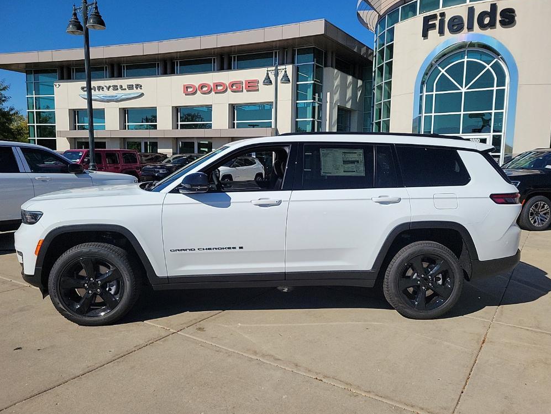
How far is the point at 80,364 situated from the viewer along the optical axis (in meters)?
3.22

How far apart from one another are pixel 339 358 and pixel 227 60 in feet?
108

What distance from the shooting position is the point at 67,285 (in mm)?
3812

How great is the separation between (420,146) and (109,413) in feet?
11.3

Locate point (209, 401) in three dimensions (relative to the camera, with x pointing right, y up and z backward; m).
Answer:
(-0.43, -1.27, -2.76)

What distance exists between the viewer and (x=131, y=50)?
34777mm

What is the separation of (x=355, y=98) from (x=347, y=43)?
4.91m

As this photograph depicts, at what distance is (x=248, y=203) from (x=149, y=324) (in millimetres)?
1479

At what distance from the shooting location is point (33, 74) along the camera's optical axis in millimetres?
40051

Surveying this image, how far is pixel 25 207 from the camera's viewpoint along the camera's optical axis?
4016 millimetres

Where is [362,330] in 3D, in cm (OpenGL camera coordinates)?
(80, -113, -388)

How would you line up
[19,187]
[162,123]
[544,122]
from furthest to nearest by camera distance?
1. [162,123]
2. [544,122]
3. [19,187]

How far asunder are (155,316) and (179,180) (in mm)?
1379

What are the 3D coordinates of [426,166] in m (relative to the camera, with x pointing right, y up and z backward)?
(1.46, 0.39, -4.10)

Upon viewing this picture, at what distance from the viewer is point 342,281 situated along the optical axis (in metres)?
4.04

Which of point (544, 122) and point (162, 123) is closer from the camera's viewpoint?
point (544, 122)

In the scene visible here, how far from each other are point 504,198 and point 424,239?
844 mm

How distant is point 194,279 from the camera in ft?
12.8

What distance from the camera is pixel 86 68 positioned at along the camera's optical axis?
12610 mm

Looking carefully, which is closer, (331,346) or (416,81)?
(331,346)

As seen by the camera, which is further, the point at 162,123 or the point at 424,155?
the point at 162,123

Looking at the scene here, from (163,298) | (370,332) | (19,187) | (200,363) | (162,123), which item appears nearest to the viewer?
(200,363)

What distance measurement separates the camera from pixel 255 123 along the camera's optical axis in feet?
107
